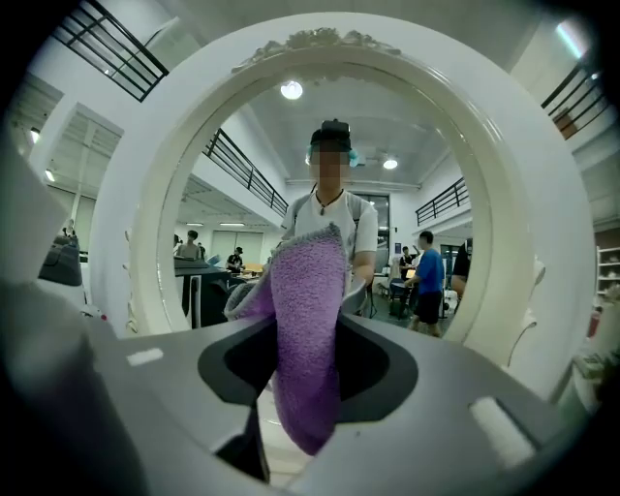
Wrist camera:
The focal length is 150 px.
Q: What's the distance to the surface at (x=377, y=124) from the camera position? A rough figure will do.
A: 3.5 m
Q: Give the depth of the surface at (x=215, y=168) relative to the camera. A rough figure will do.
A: 2.5 m
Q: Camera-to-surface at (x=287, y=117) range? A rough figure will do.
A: 3.6 m
